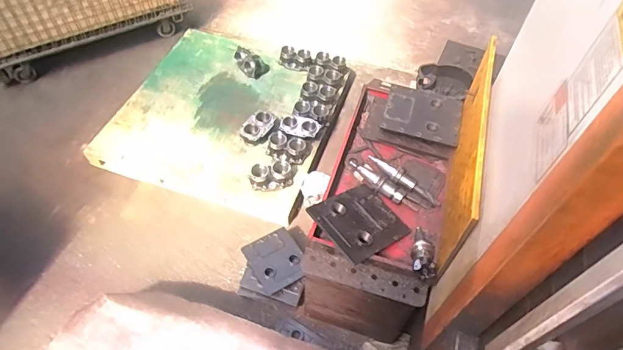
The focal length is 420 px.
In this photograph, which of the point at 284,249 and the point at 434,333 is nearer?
the point at 434,333

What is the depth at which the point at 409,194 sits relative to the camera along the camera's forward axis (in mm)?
1301

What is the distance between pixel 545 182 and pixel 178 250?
173.4 cm

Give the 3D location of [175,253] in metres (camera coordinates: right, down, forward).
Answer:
(-0.636, 0.370, 1.969)

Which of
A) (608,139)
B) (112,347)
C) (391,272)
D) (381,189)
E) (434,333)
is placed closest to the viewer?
(608,139)

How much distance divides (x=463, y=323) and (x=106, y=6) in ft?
8.326

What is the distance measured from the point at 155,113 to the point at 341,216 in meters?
1.451

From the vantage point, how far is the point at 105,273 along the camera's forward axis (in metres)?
1.953

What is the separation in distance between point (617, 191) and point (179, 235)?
1862 millimetres

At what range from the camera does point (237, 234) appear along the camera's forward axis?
204.2cm

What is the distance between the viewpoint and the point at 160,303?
1575mm

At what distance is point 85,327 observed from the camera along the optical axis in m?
1.526

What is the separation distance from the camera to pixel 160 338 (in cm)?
152.8

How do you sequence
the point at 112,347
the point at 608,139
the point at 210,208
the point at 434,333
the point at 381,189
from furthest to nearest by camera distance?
the point at 210,208 > the point at 112,347 > the point at 381,189 > the point at 434,333 > the point at 608,139

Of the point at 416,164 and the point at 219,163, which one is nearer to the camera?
the point at 416,164

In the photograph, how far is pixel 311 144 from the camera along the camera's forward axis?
7.024 feet

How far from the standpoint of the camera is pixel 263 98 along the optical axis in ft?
8.024

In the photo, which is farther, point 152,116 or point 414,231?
point 152,116

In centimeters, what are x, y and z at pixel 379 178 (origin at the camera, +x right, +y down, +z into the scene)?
(21.3, 1.2, 131.6)

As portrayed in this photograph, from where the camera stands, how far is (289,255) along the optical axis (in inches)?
69.49

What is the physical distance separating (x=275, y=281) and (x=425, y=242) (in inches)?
29.68

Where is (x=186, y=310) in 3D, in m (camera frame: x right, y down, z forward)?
(-0.465, 0.501, 1.559)

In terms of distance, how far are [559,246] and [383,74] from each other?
7.388 feet
